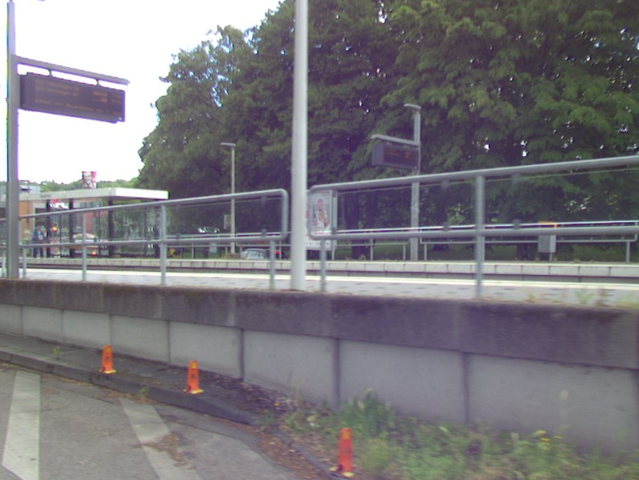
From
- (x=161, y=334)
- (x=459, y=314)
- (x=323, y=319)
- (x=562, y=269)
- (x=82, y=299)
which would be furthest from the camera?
(x=562, y=269)

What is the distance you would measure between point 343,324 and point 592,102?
2109 centimetres

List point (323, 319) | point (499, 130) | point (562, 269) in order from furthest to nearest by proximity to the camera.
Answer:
point (499, 130) → point (562, 269) → point (323, 319)

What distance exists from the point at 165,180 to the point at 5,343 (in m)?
32.8

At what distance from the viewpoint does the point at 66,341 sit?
8.41 meters

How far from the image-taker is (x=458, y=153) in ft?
82.8

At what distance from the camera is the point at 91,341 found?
312 inches

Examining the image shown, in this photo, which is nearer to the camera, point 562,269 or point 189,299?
point 189,299

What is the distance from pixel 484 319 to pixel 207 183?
40.2 metres

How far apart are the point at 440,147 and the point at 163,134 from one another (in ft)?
78.1

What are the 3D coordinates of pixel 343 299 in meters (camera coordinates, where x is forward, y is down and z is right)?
(5.15, 0.47, 0.20)

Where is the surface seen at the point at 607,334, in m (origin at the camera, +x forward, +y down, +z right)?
(3.82, 0.55, 1.74)

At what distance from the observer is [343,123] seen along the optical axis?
95.6ft

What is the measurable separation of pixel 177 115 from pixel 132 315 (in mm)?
35962

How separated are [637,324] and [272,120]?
32.3 meters

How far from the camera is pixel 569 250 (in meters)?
35.3

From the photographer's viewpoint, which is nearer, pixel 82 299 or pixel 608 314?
pixel 608 314

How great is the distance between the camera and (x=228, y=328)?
20.2 feet

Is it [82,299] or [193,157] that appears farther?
[193,157]

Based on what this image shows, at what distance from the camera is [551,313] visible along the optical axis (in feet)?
13.3

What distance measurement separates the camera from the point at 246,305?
591 centimetres

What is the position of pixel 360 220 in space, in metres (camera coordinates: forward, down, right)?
(38.32, -1.16, 2.49)

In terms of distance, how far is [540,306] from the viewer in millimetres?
4054
